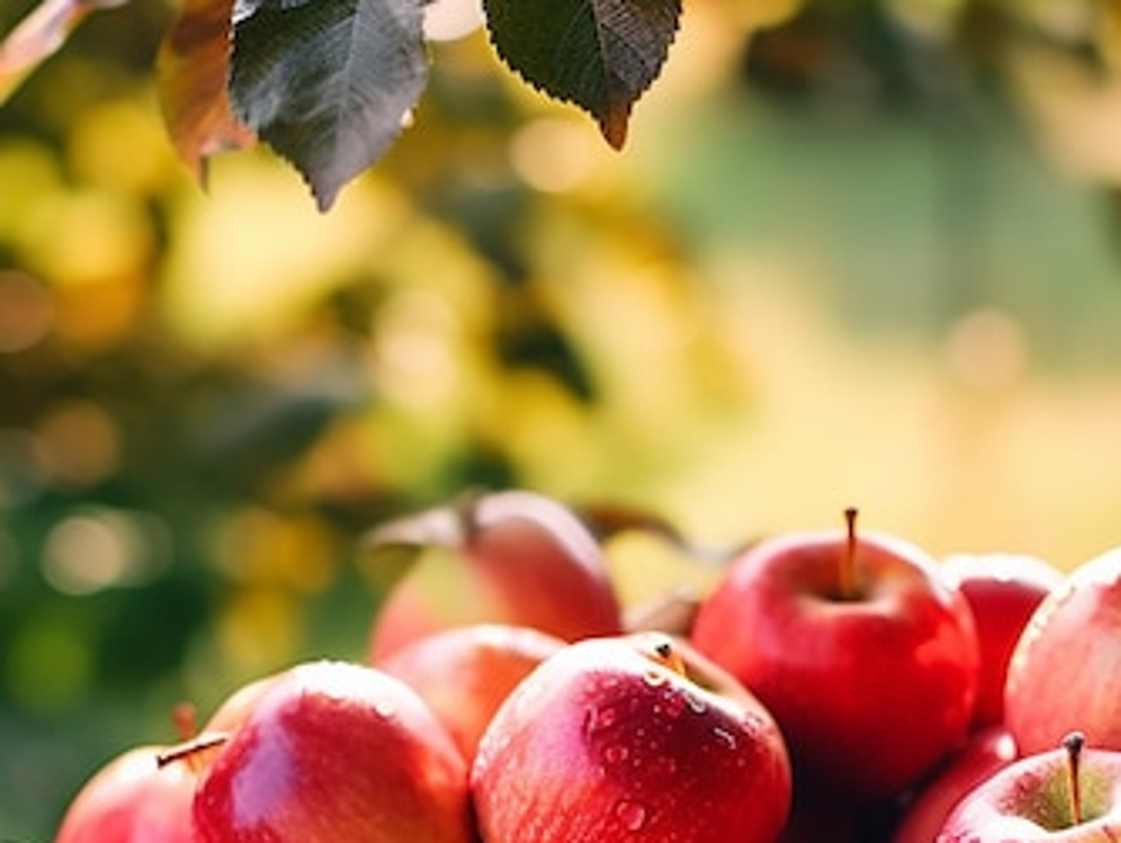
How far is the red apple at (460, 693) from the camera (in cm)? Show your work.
Endpoints: (454, 740), (561, 641)
Physical size ≈ 3.7 cm
Size in pixels = √((561 − 454)² + (740 − 641)²) = 146 px
Focal length ≈ 4880 px
Depth = focal length × physical size ÷ size in pixels = 4880 × 3.7 ÷ 146 = 123.7 cm
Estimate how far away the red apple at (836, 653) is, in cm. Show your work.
Endpoints: (754, 546), (943, 762)
Physical size ≈ 7.2 cm
Size in pixels = √((943 − 754)² + (762 − 546)²) = 287 px
Depth = focal length × physical size ÷ size in pixels = 4880 × 7.2 ÷ 287 = 122.4 cm
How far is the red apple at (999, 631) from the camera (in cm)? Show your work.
Endpoints: (957, 553), (993, 725)
Physical size ≈ 4.5 cm
Size in pixels = √((993 − 957)² + (725 − 553)²) = 176 px
Depth = focal length × physical size ÷ size in pixels = 4880 × 4.5 ÷ 176 = 124.8 cm
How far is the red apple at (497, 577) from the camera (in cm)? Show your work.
Endpoints: (371, 628), (620, 600)
Physical size ≈ 6.7 cm
Size in pixels = √((620 − 371)² + (628 − 600)²) = 251 px
Depth = focal length × physical size ÷ size in pixels = 4880 × 6.7 ÷ 251 = 130.3 cm
